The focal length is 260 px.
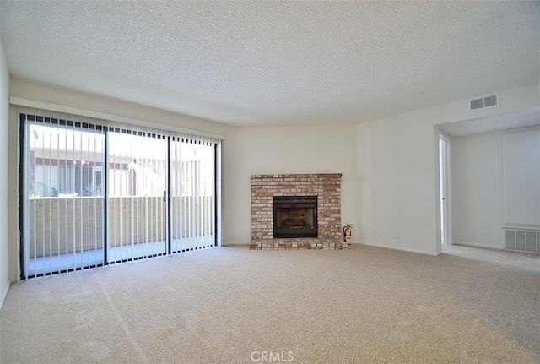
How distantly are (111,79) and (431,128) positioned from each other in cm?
483

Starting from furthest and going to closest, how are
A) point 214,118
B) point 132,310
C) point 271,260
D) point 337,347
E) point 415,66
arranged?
point 214,118, point 271,260, point 415,66, point 132,310, point 337,347

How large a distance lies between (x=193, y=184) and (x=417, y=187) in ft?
13.2

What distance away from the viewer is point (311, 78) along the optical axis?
3205mm

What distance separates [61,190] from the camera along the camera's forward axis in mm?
3426

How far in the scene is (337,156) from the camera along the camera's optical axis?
5.54 m

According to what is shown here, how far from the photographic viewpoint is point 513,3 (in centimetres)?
193

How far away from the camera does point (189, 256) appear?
4.41 metres

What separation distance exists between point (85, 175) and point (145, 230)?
1.19m

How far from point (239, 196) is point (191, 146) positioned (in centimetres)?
140

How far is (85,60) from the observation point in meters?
2.71

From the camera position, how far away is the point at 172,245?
459 centimetres

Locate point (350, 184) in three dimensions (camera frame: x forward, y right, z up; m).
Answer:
(5.51, 1.69, -0.05)

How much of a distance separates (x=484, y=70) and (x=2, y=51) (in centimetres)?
505

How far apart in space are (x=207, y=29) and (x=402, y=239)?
4.56m

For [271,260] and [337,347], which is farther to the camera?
[271,260]

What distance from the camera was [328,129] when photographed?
5559 millimetres

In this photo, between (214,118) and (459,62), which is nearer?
(459,62)

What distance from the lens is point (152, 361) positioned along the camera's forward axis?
1.67m

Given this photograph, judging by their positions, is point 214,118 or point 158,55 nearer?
point 158,55

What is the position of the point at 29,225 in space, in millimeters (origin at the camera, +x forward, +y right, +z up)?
(3223, -2948, -528)

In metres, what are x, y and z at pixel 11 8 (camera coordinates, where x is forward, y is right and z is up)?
(1.94, -1.92, 1.29)

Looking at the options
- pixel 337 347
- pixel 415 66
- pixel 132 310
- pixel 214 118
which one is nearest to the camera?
pixel 337 347
